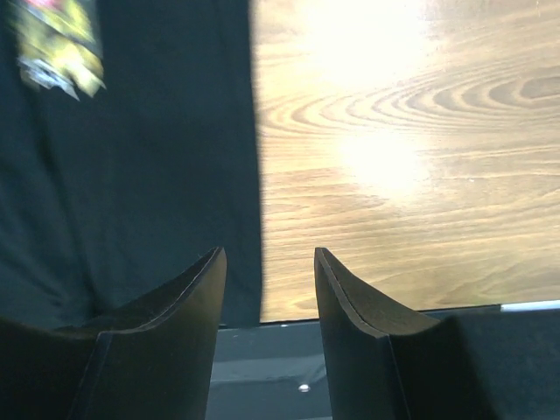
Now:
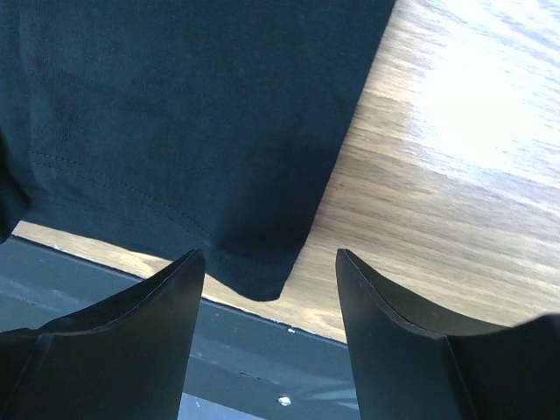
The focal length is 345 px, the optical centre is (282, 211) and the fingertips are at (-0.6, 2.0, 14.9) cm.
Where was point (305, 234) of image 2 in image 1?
[262, 253]
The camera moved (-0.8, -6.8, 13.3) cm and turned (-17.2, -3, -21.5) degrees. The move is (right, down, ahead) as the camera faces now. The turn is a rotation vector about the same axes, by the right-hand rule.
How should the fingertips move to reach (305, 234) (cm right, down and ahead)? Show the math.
In image 1: (262, 253)
Lens distortion: small
With the camera's turn undone = (262, 253) rotated by (17.2, 3, 21.5) degrees = (285, 144)
Parallax in y = 144 - 234 = -90 px
Pixels from centre = 144 - 211 = -67 px
Depth = (focal length · move down - pixels from centre · move ahead) / parallax = (345 · (-6.8) - (-67) · 13.3) / (-90) = (-2346 - (-891.1)) / (-90) = -1454.9 / (-90) = 16.2 cm
Right of the camera = (x - centre x) · depth / focal length = (305 - 282) · 16.2 / 345 = 1.1 cm
Down from the camera = (y - centre y) · depth / focal length = (234 - 211) · 16.2 / 345 = 1.1 cm
From the fingertips = (right, down, depth) - fingertips = (1.1, 1.1, 16.2) - (-0.6, 2.0, 14.9) = (1.7, -0.9, 1.3) cm
Would closing now pinch that exact spot? maybe
